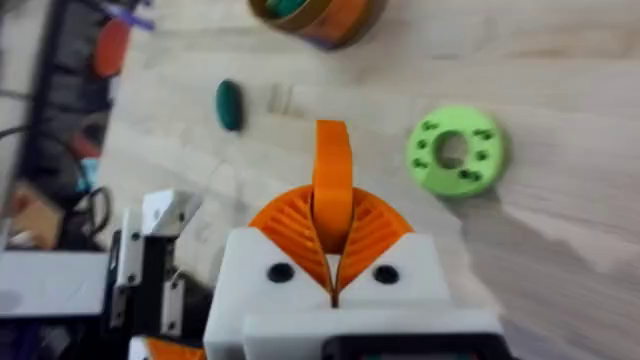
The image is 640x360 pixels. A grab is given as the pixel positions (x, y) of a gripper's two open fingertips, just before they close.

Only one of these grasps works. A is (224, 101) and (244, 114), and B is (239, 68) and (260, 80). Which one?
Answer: A

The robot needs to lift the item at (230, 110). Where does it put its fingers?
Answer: [[224, 135], [247, 121]]

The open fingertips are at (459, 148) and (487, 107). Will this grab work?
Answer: Yes

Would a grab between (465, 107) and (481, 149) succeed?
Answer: No

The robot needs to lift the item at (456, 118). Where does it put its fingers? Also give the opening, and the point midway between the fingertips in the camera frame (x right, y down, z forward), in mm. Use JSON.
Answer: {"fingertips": [[406, 165], [451, 155]], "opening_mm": 47, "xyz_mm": [104, -14, 370]}

